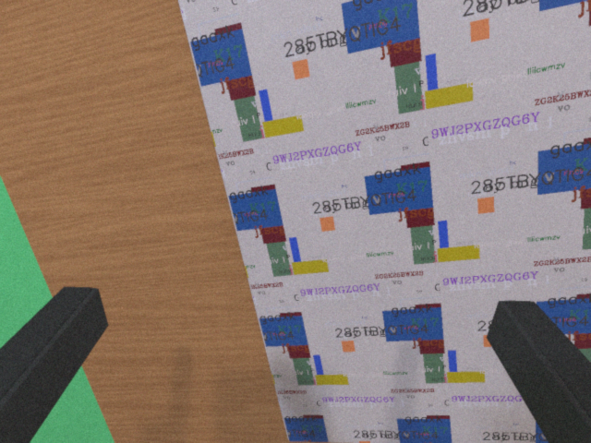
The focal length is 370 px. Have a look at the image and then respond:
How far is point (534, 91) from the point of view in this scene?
0.381 ft

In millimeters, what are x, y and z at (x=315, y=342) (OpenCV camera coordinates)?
(9, 53, 162)

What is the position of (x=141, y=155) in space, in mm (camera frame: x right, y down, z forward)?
(-69, -30, 167)

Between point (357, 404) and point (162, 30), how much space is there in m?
0.180

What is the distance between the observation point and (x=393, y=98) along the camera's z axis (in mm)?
124

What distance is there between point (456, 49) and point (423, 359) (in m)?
0.118

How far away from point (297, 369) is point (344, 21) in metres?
0.141

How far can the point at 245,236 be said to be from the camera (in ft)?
0.496

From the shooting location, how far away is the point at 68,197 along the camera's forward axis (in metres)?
0.181

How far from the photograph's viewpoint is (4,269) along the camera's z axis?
0.205 metres

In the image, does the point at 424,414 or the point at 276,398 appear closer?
the point at 424,414

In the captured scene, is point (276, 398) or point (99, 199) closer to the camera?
point (99, 199)

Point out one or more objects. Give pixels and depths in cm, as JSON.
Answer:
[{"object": "book", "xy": [402, 199], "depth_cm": 13.5}]

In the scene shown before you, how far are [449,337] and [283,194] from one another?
88 millimetres

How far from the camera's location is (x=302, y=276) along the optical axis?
0.152 meters

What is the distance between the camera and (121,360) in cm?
21.1

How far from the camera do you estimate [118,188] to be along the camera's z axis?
6.87 inches

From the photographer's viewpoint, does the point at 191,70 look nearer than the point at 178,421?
Yes
